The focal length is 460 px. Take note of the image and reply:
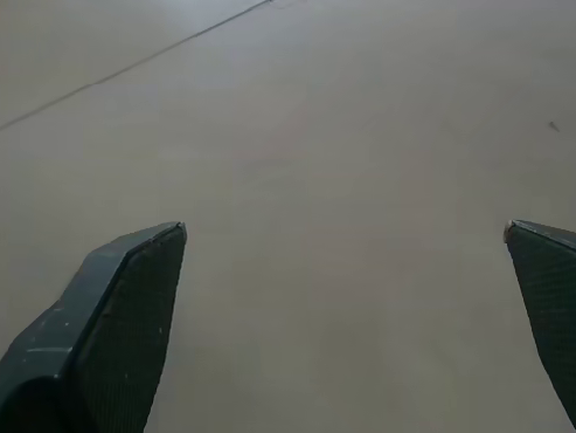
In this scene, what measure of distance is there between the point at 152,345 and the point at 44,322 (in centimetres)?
2.1

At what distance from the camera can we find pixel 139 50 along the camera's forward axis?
0.29 m

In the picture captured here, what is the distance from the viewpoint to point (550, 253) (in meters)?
0.08

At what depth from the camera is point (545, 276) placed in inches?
3.28

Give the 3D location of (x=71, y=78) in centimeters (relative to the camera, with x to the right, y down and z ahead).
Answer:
(-12.3, -7.8, 26.5)

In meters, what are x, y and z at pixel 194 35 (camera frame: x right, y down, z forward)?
(-0.061, -0.118, 0.303)

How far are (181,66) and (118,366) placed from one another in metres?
0.24

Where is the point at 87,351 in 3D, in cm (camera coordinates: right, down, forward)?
(-2.6, 1.7, 6.0)

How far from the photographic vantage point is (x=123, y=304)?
0.227 ft

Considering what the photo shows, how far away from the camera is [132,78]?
0.27m

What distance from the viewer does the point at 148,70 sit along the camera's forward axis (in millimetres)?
274

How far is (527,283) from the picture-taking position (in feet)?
0.29

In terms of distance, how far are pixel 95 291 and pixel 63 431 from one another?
0.02m

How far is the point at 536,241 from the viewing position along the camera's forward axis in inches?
3.39

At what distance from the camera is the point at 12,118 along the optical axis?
240mm
